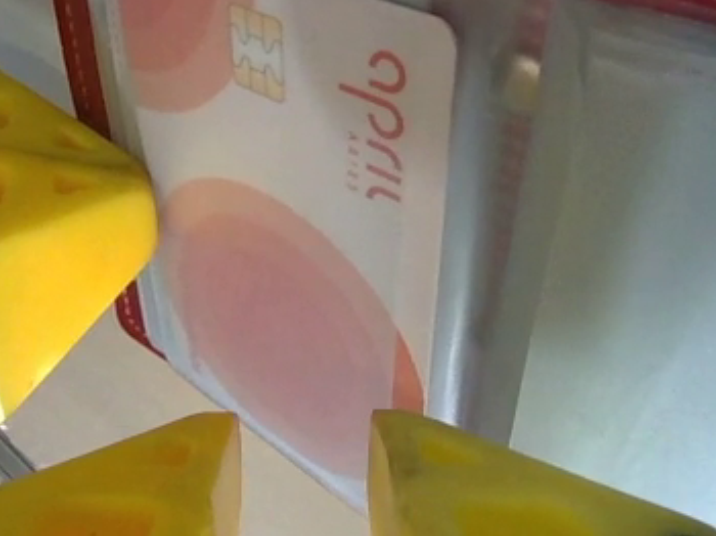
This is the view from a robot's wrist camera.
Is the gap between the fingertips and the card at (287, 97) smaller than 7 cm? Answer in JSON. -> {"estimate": true}
